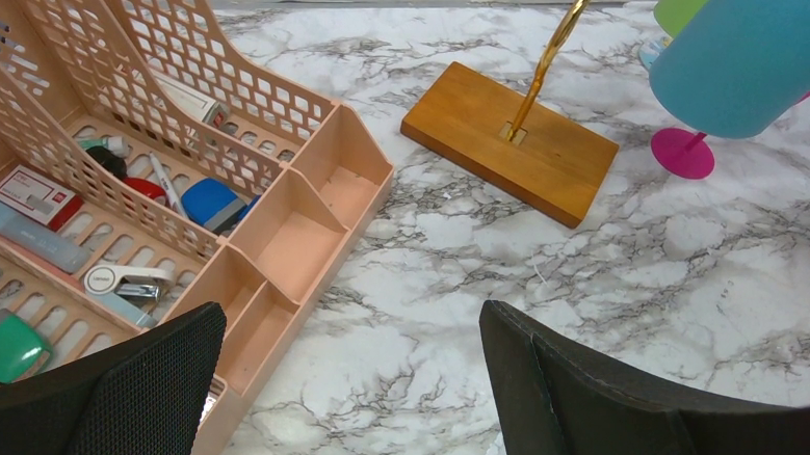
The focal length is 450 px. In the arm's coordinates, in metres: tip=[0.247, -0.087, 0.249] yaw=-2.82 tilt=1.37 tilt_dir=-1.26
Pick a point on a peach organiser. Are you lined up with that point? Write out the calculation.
Peach organiser: at (46, 67)
Going straight down, the gripper lands at: (339, 421)
Gap right in the image ≈ -0.275 m
Gap up in the image ≈ 0.286 m
Image right, in the arm's axes = (cos(yaw), sin(yaw)) = (cos(-2.82), sin(-2.82)) = (-0.949, -0.316)
Image up, in the arm's axes = (-sin(yaw), cos(yaw)) = (0.316, -0.949)
Move = gap right · image right + gap up · image up = -0.275 · (-0.949, -0.316) + 0.286 · (0.316, -0.949) = (0.351, -0.185) m
Goal = tip + move = (0.247, -0.087) + (0.351, -0.185) = (0.598, -0.272) m
Length of the move = √(0.351² + (-0.185)²) = 0.397 m
Lined up (within 0.02 m)? 0.397 ≥ 0.02, so no
